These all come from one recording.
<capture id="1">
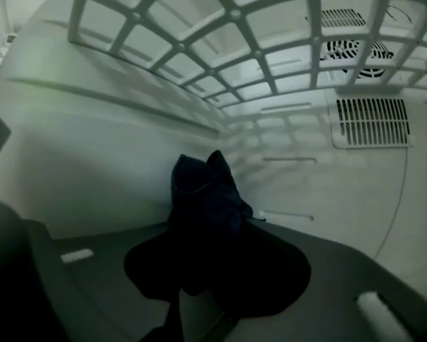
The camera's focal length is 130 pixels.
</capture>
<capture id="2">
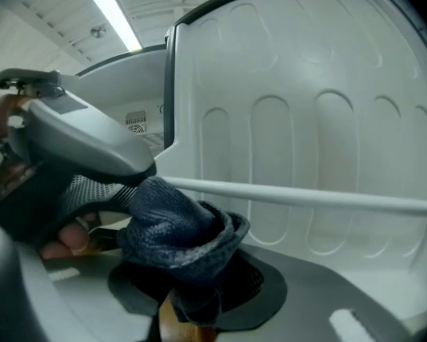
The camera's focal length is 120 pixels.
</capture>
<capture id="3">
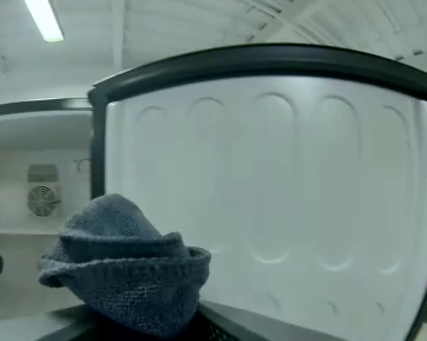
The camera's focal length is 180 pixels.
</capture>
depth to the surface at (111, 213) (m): 0.06
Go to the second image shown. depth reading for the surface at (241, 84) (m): 0.12
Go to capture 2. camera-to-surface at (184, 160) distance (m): 0.14
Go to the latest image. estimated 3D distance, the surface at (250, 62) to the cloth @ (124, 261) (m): 0.19
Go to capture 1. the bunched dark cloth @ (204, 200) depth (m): 0.08
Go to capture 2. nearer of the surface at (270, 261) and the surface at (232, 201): surface at (270, 261)
